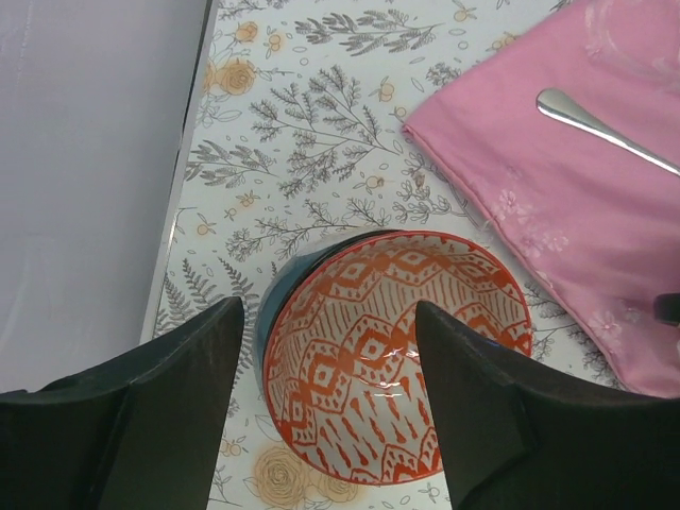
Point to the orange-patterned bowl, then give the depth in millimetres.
(393,361), 222 millimetres
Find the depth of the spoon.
267 millimetres.
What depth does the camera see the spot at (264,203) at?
312 millimetres.
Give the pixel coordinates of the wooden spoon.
I can't find the wooden spoon in this picture.
